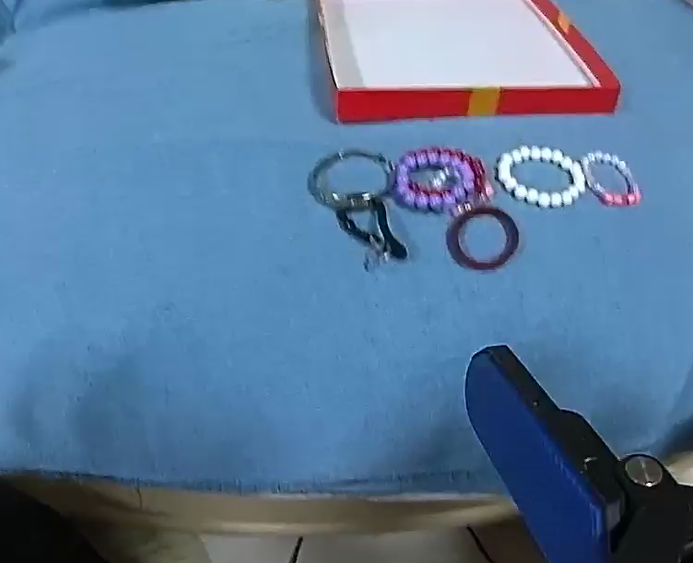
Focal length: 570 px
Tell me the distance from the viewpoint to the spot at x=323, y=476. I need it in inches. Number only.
12.8
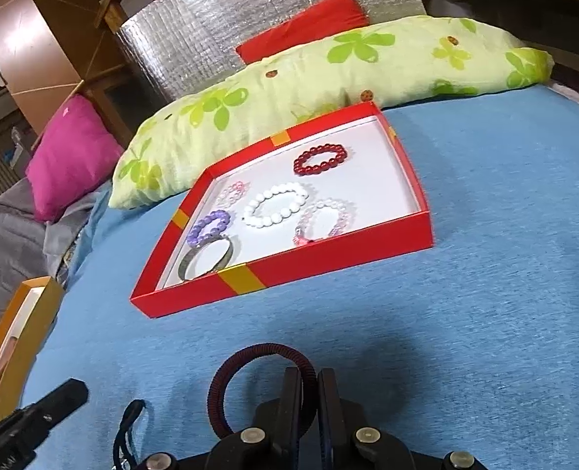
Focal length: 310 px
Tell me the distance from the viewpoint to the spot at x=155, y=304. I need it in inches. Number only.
10.0
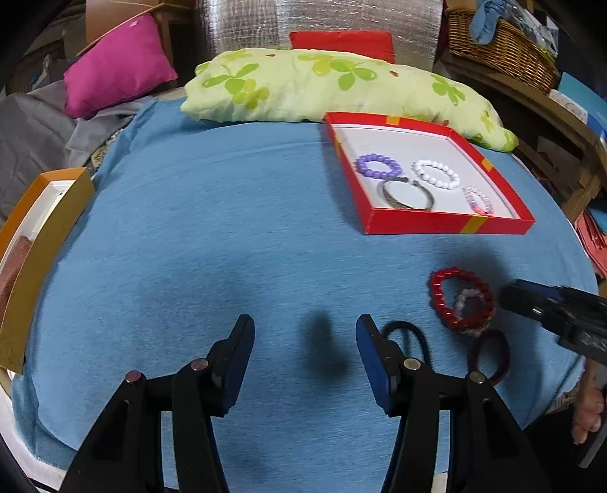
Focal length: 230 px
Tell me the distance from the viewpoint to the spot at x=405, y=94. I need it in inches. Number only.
13.0
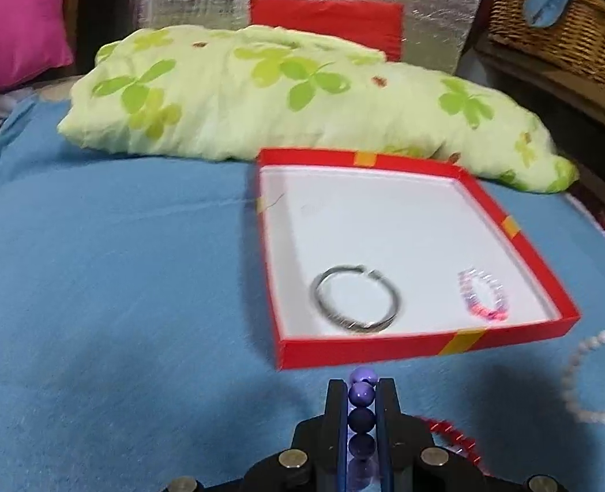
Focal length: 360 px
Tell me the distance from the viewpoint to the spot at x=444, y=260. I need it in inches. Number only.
12.1
